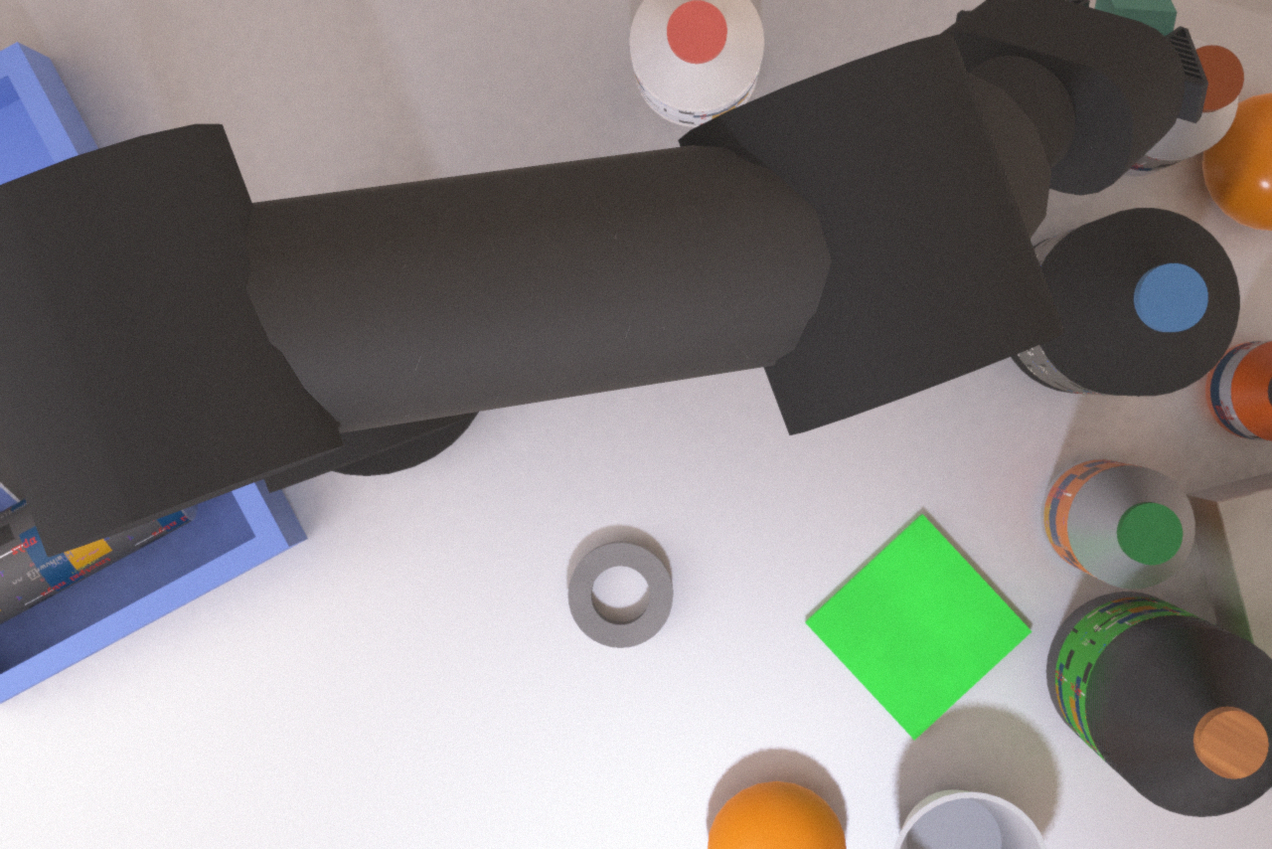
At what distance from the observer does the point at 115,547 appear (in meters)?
1.523

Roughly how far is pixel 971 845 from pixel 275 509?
42.1 centimetres

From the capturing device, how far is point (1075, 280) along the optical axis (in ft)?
4.327

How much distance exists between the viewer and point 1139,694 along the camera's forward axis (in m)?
1.321

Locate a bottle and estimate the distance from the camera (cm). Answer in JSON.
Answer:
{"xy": [1135, 305], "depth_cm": 127.0}

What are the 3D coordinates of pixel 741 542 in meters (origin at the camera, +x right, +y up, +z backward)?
(0.058, -0.065, -1.572)

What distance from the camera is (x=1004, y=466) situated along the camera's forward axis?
1.569 m

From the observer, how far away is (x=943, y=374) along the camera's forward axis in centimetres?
97.0

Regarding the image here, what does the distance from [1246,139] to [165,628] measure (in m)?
0.640

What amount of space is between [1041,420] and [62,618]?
1.801ft

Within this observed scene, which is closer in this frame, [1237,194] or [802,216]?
[802,216]

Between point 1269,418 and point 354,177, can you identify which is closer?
point 1269,418

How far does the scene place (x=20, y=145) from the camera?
157.3 centimetres

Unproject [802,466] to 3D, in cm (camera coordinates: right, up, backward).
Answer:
(9.1, -2.3, -157.1)

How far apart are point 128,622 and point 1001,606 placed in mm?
469

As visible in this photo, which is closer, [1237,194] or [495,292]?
[495,292]

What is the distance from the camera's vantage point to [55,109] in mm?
1504

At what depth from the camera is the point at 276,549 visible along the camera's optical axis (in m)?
1.502
